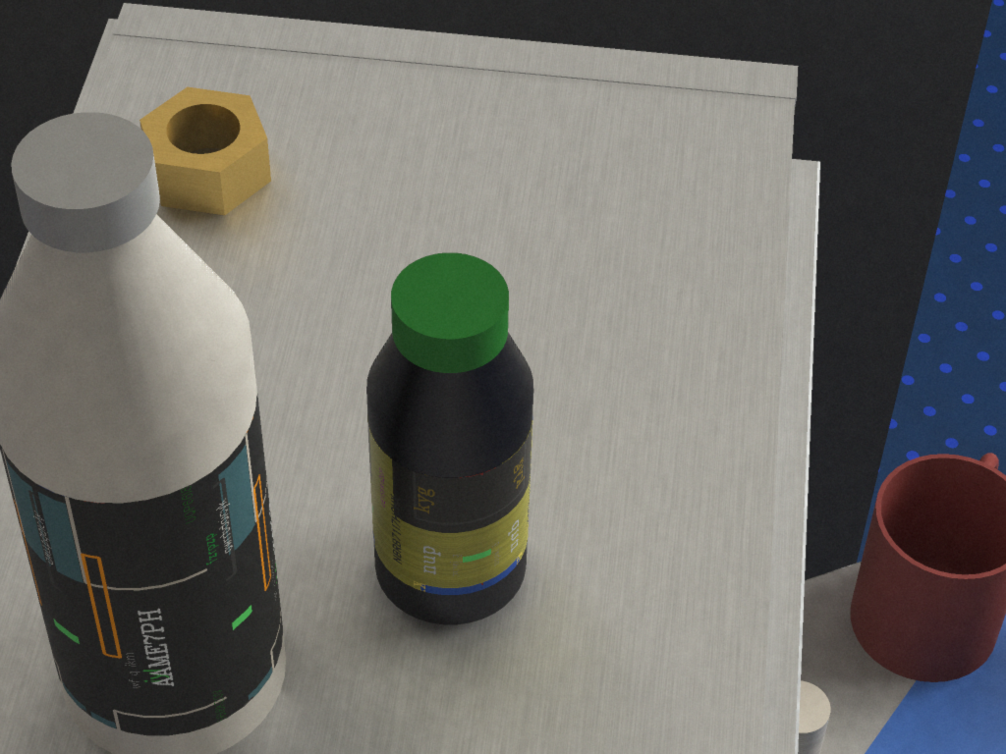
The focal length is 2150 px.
Operator: depth of the bottle at (450, 444)
(in m) Reply in plain English.
Robot: From where the picture was taken, the bottle at (450, 444) is about 0.556 meters away.
Operator: As seen in the photo, which lies farther from the camera: the mug at (941, 535) or the nut at (207, 129)? Reply in plain English.
Robot: Out of the mug at (941, 535) and the nut at (207, 129), the one further from the camera is the mug.
Operator: I want to know how far the mug at (941, 535) is from the bottle at (450, 444). (in m) Reply in plain English.
Robot: The actual distance between the mug at (941, 535) and the bottle at (450, 444) is close to 0.833 meters.
Operator: 1.4 meters: is the spot at (863, 511) farther than that from the camera? (Y/N)
Robot: Y
Operator: Estimate how far from the lens the spot at (849, 91) is. (in m) Reply in plain English.
Robot: From where the picture was taken, the spot at (849, 91) is about 1.534 meters away.
